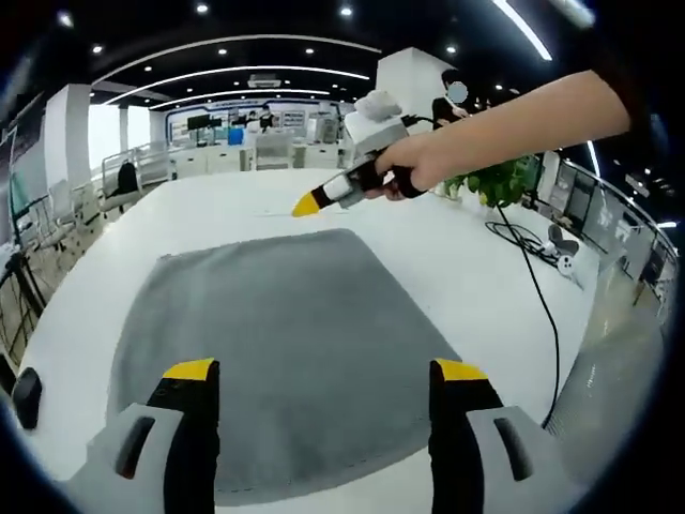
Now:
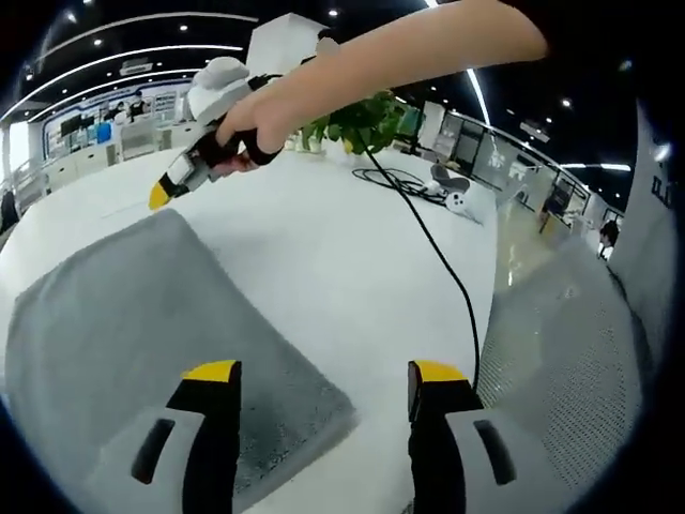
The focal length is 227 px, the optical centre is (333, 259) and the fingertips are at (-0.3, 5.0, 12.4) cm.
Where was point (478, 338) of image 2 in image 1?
[560, 384]
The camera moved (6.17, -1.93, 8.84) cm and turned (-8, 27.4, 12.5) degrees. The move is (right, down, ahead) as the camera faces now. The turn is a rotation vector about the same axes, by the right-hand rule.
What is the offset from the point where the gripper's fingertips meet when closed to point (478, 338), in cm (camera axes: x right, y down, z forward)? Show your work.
Same point in image 1: (560, 384)
Lens distortion: too large to triangulate
Depth by eye ≈ 21.0 cm
Right of the camera ≈ 16.8 cm
Down from the camera ≈ 9.1 cm
From the fingertips = (right, down, depth) - fingertips = (16.8, 9.1, 21.0) - (-0.3, 5.0, 12.4) = (17.1, 4.1, 8.6) cm
Between the fingers? no
